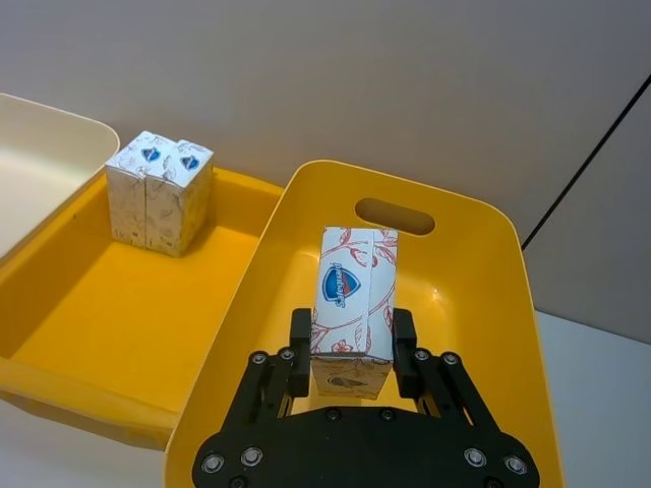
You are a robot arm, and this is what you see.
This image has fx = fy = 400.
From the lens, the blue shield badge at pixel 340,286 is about 6.5 inches away.
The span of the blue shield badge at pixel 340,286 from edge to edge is 0.5 inches.
